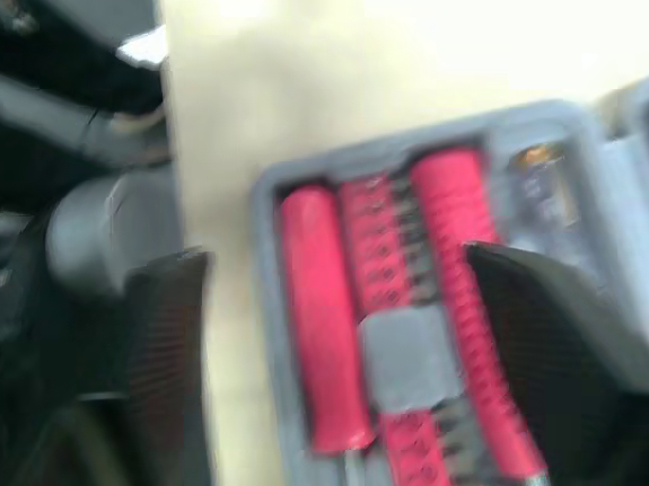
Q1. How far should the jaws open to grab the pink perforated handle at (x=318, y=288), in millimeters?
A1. 21

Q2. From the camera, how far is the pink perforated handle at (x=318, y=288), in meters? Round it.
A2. 0.16

